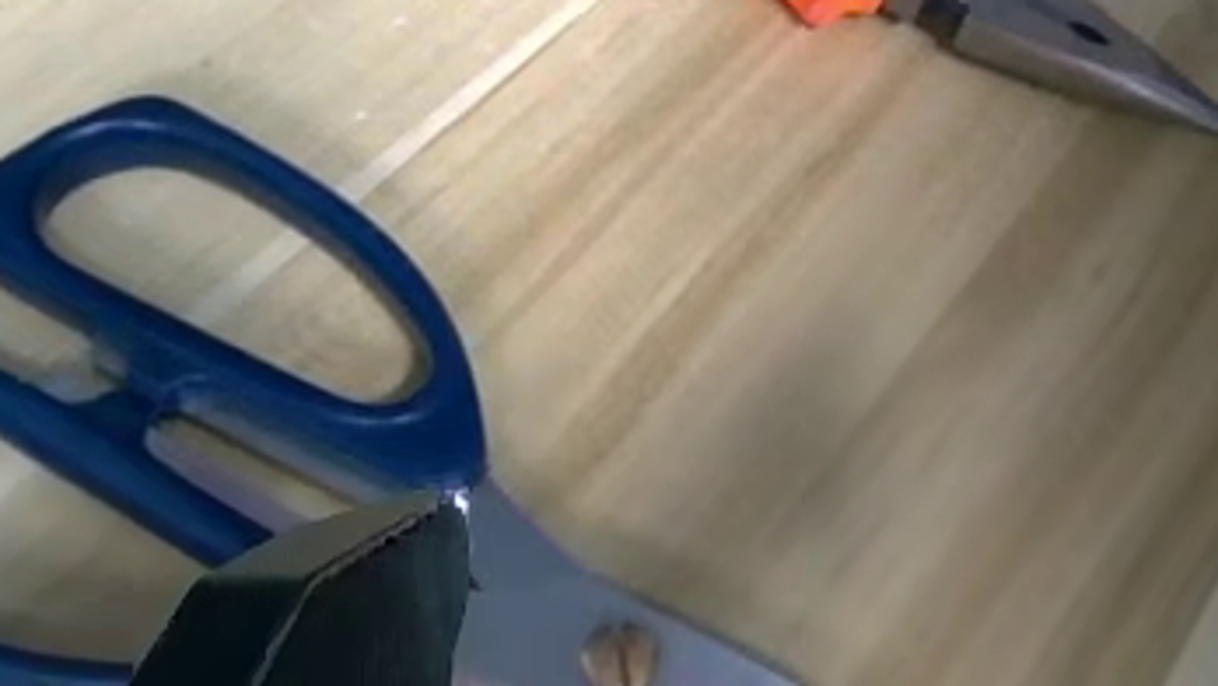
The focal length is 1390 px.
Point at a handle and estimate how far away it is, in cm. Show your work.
Location: (404, 442)
Endpoints: (151, 417), (342, 198)
Span in pixels = √((342 − 151)² + (417 − 198)²) = 291 px
Actual span ≈ 4.2 cm
Depth = focal length × actual span / span in pixels = 1390 × 4.2 / 291 = 20.1 cm
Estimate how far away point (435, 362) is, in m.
0.190
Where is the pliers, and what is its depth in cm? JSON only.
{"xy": [988, 1], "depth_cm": 23.9}
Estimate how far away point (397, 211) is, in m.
0.209
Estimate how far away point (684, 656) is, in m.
0.176
